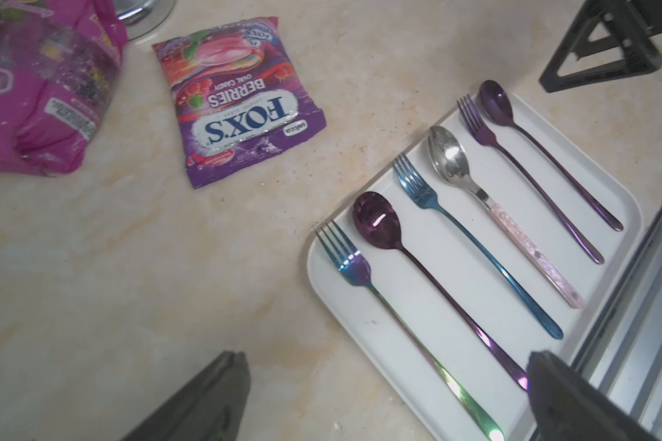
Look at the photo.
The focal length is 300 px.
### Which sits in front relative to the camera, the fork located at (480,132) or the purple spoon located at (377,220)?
purple spoon

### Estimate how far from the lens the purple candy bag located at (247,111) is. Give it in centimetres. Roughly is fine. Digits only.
27

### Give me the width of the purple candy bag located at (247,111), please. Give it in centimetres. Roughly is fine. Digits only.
11

